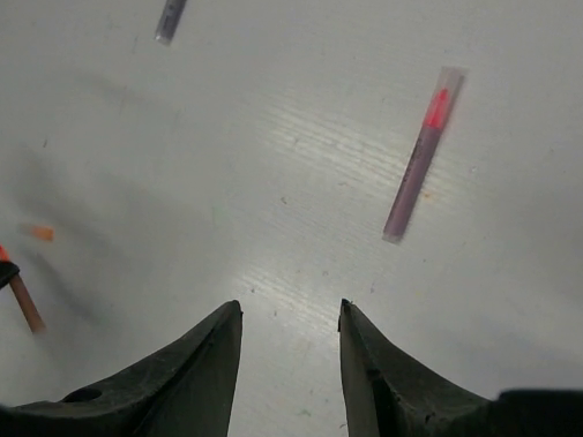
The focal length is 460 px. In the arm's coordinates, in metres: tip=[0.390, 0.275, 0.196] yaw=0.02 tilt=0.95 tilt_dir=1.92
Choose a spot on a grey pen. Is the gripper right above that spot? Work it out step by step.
Grey pen: at (450, 78)
Spot straight below the gripper: (408, 282)
Offset right in the image ~ 0.029 m
Offset up in the image ~ 0.134 m
Image right, in the arm's axes = (cos(yaw), sin(yaw)) = (cos(0.02), sin(0.02)) = (1.000, 0.020)
Image up, in the arm's axes = (-sin(yaw), cos(yaw)) = (-0.020, 1.000)
Move = offset right * image right + offset up * image up = 0.029 * (1.000, 0.020) + 0.134 * (-0.020, 1.000) = (0.026, 0.135) m
Goal = tip + move = (0.390, 0.275) + (0.026, 0.135) = (0.416, 0.410) m
Length of the move = sqrt(0.026**2 + 0.135**2) = 0.137 m
Lined up (within 0.02 m)? 0.137 >= 0.02, so no
